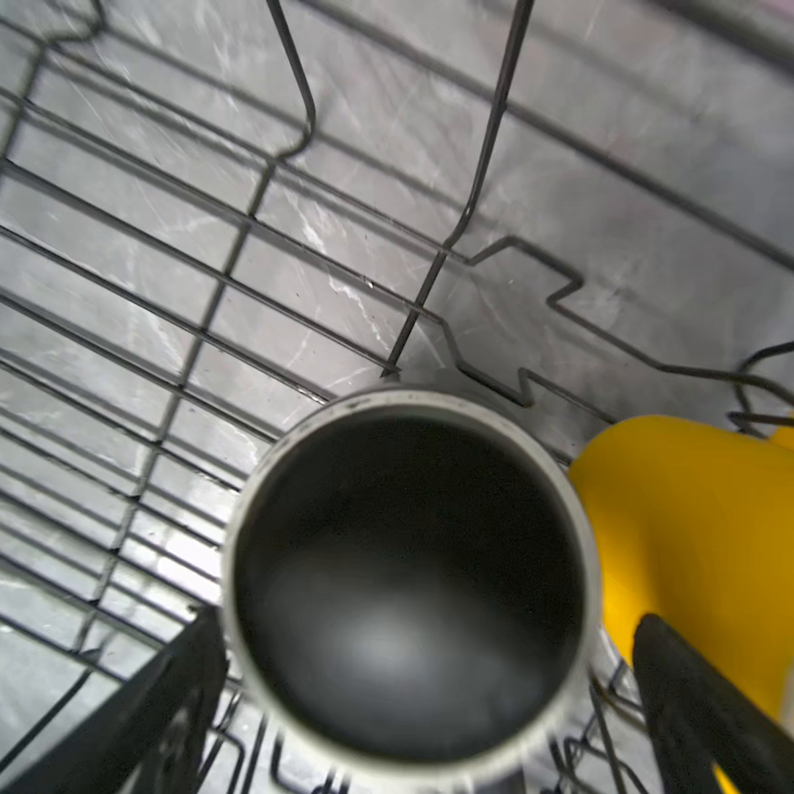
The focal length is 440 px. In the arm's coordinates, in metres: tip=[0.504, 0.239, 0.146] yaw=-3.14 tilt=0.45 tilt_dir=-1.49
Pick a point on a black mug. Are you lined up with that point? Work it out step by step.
Black mug: at (408, 577)
Where the gripper would land: (419, 636)
Error right in the picture ≈ -0.002 m
Error up in the picture ≈ 0.013 m
Picture right, in the arm's axes = (cos(yaw), sin(yaw)) = (cos(-3.14), sin(-3.14)) = (-1.000, -0.002)
Picture up, in the arm's axes = (-sin(yaw), cos(yaw)) = (0.002, -1.000)
Move = error right × picture right + error up × picture up = -0.002 × (-1.000, -0.002) + 0.013 × (0.002, -1.000) = (0.002, -0.013) m
New position = tip + move = (0.504, 0.239) + (0.002, -0.013) = (0.506, 0.226) m
Length of the move = √(0.002² + (-0.013)²) = 0.013 m
Lined up (within 0.02 m)? 0.013 < 0.02, so yes
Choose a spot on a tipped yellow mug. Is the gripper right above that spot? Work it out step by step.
Tipped yellow mug: at (755, 536)
Where the gripper would land: (419, 636)
Error right in the picture ≈ 0.073 m
Error up in the picture ≈ 0.018 m
Picture right, in the arm's axes = (cos(yaw), sin(yaw)) = (cos(-3.14), sin(-3.14)) = (-1.000, -0.002)
Picture up, in the arm's axes = (-sin(yaw), cos(yaw)) = (0.002, -1.000)
Move = error right × picture right + error up × picture up = 0.073 × (-1.000, -0.002) + 0.018 × (0.002, -1.000) = (-0.073, -0.018) m
New position = tip + move = (0.504, 0.239) + (-0.073, -0.018) = (0.431, 0.221) m
Length of the move = √((-0.073)² + (-0.018)²) = 0.075 m
Lined up (within 0.02 m)? 0.075 ≥ 0.02, so no
